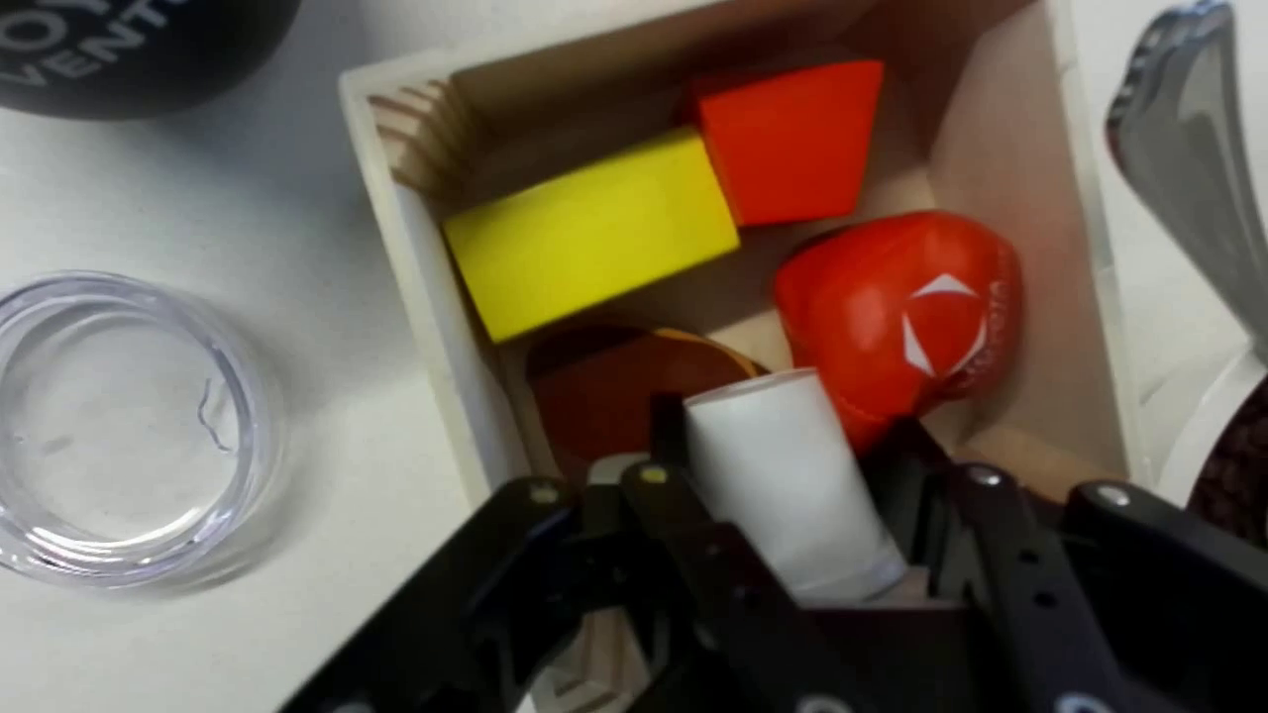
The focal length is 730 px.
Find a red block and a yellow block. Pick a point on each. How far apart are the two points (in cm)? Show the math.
Red block: pixel (793, 145), depth: about 16.0 cm
Yellow block: pixel (595, 232), depth: about 16.1 cm
Difference across the image: about 4.8 cm
Depth difference = 16.1 - 16.0 = 0.1 cm
Total distance = sqrt(difference across the image^2 + depth difference^2) = sqrt(4.8^2 + 0.1^2) = 4.8 cm
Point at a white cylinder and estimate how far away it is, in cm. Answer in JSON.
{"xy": [783, 476], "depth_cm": 14.5}
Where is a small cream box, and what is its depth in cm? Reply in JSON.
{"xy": [1031, 207], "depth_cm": 16.3}
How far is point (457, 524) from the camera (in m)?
0.20
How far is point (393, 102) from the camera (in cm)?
13.3
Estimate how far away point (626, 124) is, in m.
0.19
